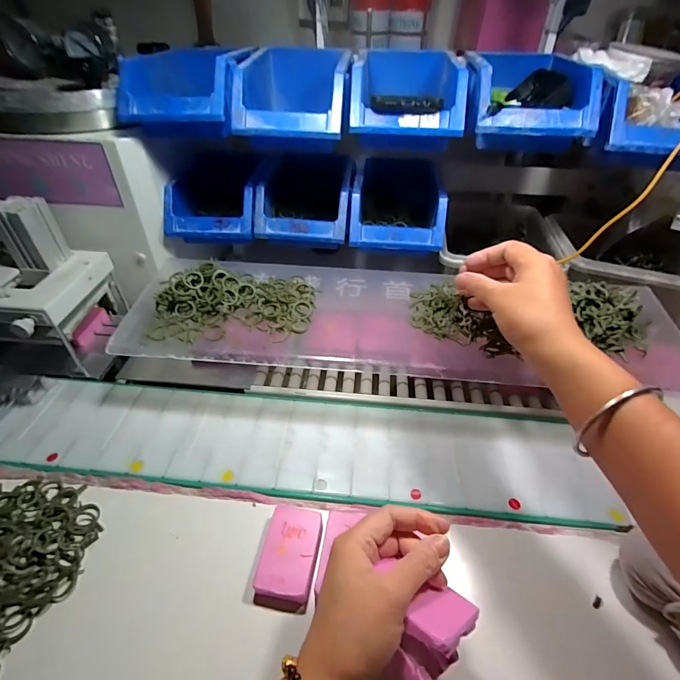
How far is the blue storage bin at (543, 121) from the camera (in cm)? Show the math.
Edges: (468, 102), (601, 102)
Actual size ≈ 15.6 cm
Apparent size = 601 − 468 = 133 px
Focal length ≈ 390 px
Depth = focal length × actual size ÷ apparent size = 390 × 15.6 ÷ 133 = 45.7 cm
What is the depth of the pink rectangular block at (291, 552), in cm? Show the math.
Edges: (298, 507), (276, 610)
Actual size ≈ 9.2 cm
Apparent size = √((298 − 276)² + (610 − 507)²) = 105 px
Depth = focal length × actual size ÷ apparent size = 390 × 9.2 ÷ 105 = 34.2 cm
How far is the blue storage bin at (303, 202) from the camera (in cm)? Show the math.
Edges: (254, 200), (348, 200)
Actual size ≈ 13.3 cm
Apparent size = 348 − 254 = 94 px
Depth = focal length × actual size ÷ apparent size = 390 × 13.3 ÷ 94 = 55.2 cm
